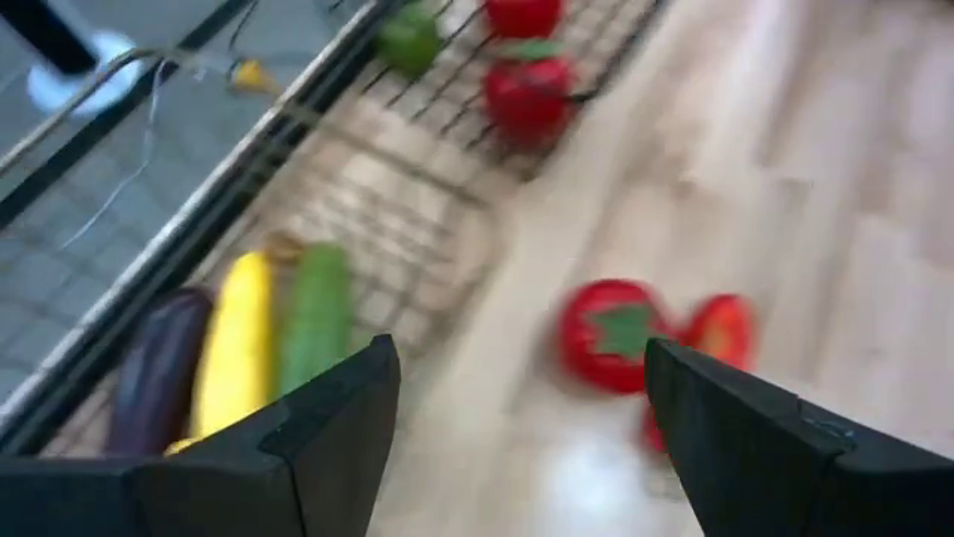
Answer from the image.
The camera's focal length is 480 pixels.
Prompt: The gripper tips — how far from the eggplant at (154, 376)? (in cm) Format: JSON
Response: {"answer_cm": 24.8}

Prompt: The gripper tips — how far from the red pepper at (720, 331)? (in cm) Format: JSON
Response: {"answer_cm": 23.2}

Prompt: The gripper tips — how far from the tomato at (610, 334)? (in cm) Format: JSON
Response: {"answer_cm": 16.2}

